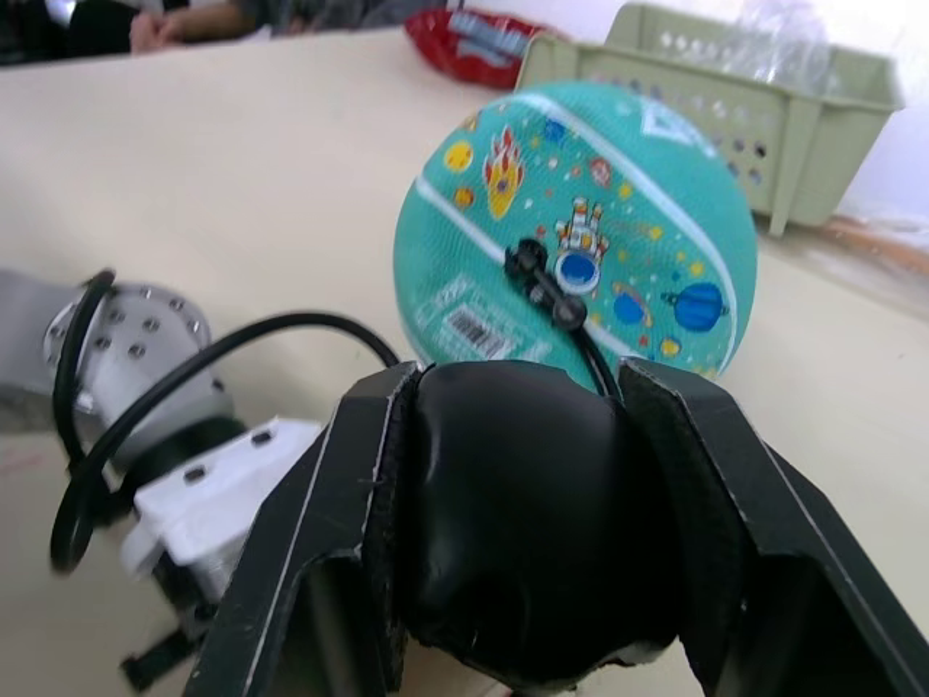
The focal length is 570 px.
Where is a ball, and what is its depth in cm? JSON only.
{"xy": [591, 170], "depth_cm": 22.5}
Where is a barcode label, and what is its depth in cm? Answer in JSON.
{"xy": [472, 330], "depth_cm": 23.8}
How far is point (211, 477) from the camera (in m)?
0.166
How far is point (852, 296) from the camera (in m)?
0.430
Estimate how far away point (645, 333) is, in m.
0.230
